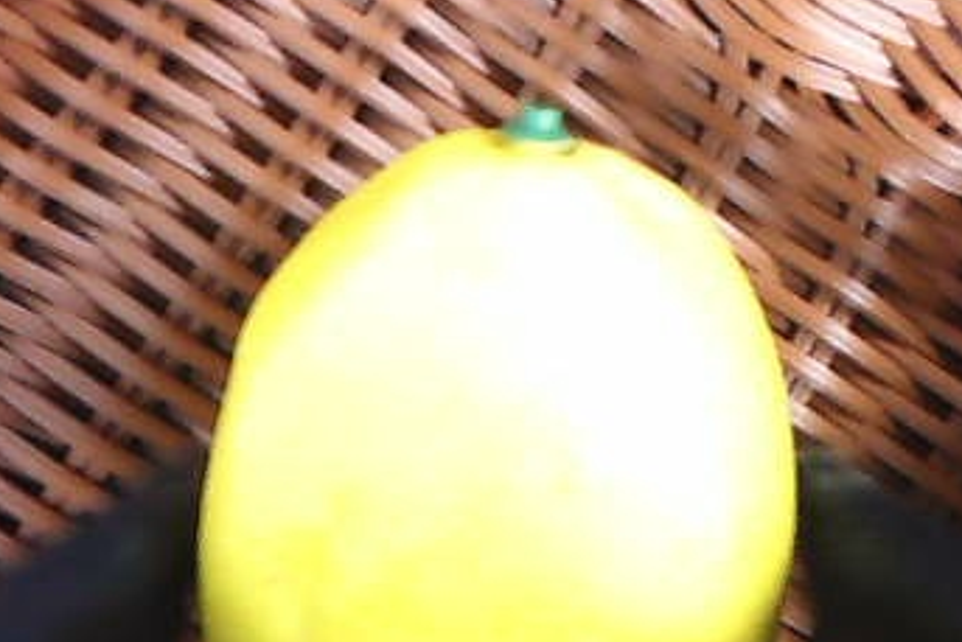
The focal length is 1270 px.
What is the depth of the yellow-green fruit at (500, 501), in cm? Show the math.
Actual size ≈ 5.1 cm
Endpoints: (206, 501), (792, 501)
Apparent size = 792 − 206 = 586 px
Distance = focal length × actual size ÷ apparent size = 1270 × 5.1 ÷ 586 = 11.1 cm
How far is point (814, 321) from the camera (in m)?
0.16
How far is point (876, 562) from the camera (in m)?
0.11
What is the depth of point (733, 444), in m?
0.11
